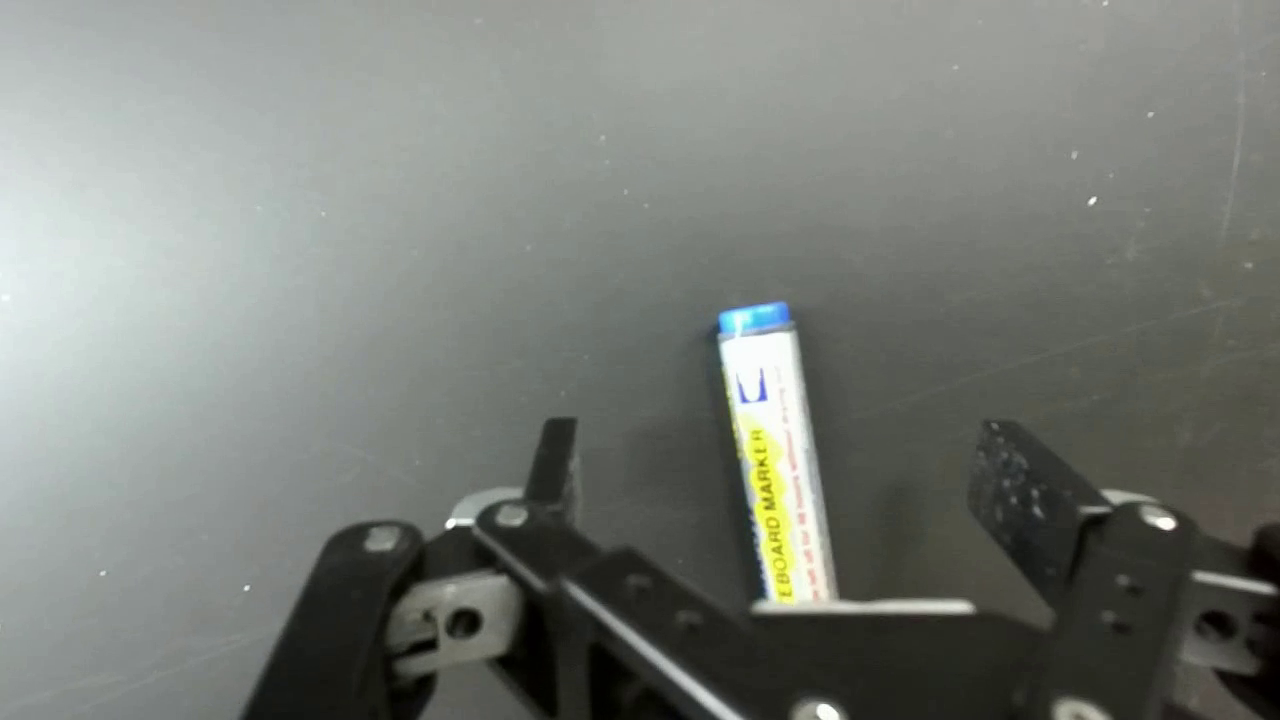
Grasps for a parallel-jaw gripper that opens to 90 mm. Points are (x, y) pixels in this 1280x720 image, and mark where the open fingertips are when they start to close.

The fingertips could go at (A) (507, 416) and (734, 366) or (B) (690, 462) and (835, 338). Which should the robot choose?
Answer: B

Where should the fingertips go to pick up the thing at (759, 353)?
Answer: [[691, 461], [847, 432]]

